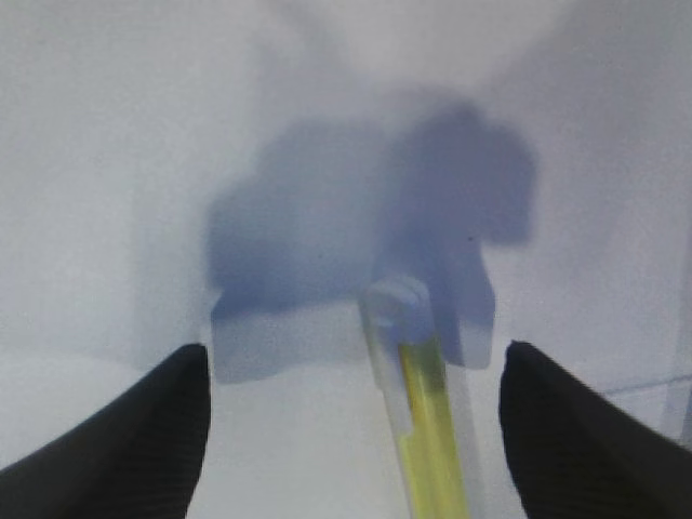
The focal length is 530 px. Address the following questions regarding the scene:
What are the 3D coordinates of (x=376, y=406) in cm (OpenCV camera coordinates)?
(0.8, 4.1, 13.4)

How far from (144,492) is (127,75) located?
7.7 centimetres

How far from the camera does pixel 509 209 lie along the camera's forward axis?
0.392ft

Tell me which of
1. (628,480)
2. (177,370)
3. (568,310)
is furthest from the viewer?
(568,310)

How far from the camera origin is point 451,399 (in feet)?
0.442

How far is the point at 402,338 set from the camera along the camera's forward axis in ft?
0.380

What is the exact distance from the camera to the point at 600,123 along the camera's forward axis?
0.114 m

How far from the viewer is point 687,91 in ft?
0.371

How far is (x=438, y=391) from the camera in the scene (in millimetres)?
123

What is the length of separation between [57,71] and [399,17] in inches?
2.69

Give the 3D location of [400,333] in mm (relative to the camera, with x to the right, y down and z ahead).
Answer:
(12, 20, 116)

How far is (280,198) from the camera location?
116 mm

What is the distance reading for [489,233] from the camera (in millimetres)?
121

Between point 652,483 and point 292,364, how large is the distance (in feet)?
0.264

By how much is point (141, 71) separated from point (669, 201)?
0.117 metres

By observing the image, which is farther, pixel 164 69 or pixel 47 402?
pixel 47 402

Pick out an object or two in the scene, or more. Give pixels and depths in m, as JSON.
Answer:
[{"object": "knife", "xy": [424, 423], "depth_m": 0.124}]
